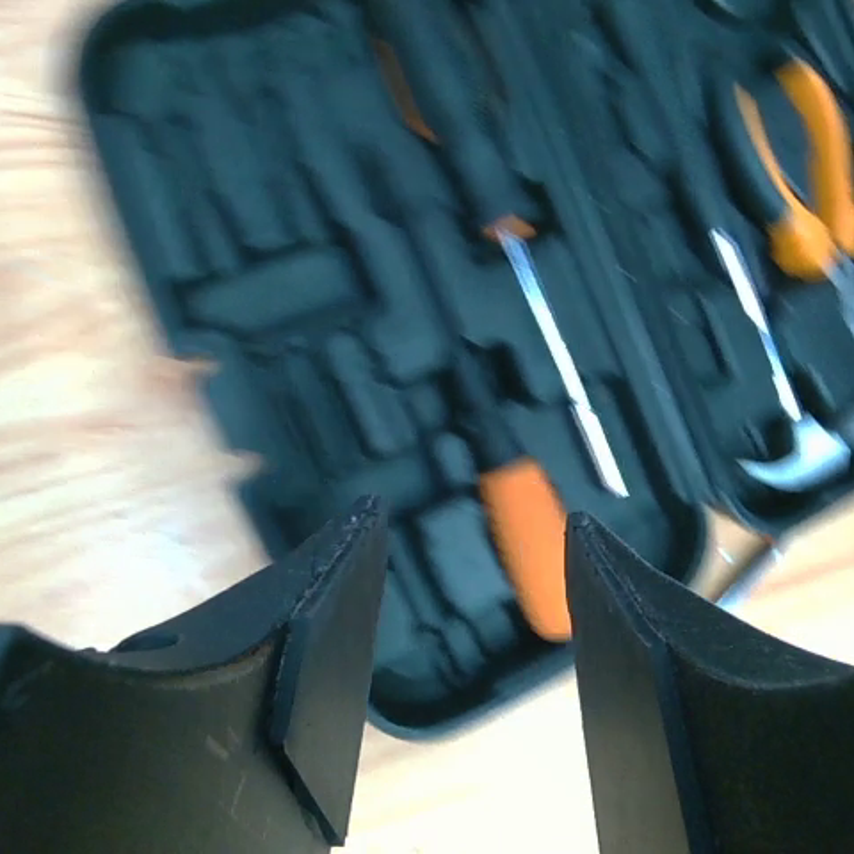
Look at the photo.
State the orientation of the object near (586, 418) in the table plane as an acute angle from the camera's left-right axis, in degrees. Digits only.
65
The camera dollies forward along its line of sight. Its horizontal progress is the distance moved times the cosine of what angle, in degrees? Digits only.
77
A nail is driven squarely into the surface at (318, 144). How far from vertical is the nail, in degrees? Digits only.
4
